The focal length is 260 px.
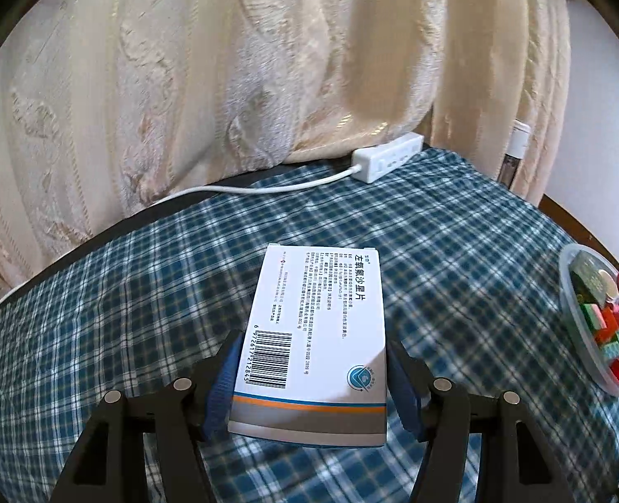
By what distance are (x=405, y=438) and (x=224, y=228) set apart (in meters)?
0.267

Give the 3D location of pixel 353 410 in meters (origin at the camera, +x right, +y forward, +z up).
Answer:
(0.017, 0.083, -0.061)

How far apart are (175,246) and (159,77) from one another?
215 millimetres

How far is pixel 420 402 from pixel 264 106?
12.03 inches

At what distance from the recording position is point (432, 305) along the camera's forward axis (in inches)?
7.55

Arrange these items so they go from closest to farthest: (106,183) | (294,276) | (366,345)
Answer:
(366,345) → (294,276) → (106,183)

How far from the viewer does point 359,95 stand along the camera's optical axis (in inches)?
13.52

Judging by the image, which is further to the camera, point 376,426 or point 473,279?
point 473,279

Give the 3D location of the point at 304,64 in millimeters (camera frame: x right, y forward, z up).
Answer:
(-6, 255, 234)

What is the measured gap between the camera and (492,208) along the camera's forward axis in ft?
0.994

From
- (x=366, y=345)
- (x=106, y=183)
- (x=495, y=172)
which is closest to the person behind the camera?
(x=366, y=345)

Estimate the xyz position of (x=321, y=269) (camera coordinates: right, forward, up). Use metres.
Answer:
(0.006, 0.129, -0.009)

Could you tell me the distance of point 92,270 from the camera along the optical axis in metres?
0.238

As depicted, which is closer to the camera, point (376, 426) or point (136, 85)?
point (376, 426)

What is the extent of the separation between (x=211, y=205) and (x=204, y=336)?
19.6 cm

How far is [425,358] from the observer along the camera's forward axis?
15.8 centimetres

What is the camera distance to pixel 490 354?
0.498ft

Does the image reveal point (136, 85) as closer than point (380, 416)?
No

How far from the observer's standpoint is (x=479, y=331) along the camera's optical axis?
167 mm

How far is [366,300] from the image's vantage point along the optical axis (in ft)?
0.382

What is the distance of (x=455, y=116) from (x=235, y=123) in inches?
19.30

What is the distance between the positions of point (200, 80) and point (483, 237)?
0.377m

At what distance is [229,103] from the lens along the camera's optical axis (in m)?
0.242
